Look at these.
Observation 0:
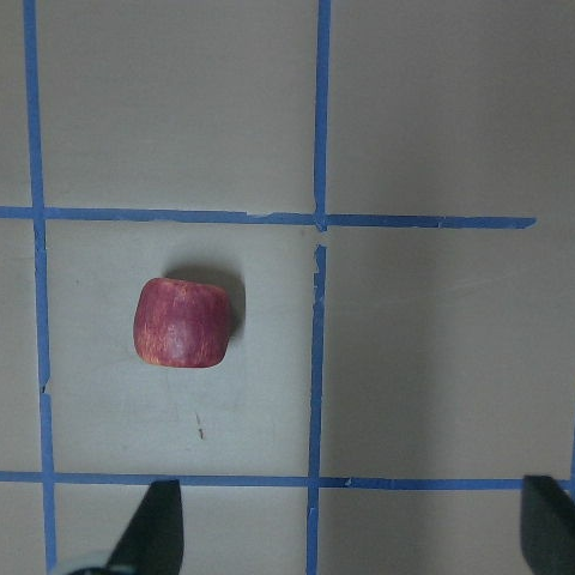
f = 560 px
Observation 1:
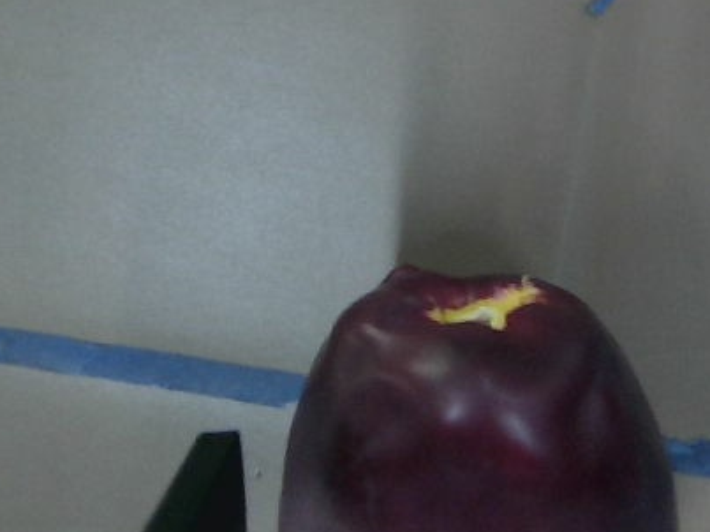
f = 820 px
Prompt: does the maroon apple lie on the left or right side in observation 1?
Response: Right

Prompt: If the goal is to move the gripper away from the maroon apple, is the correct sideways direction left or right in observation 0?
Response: Right

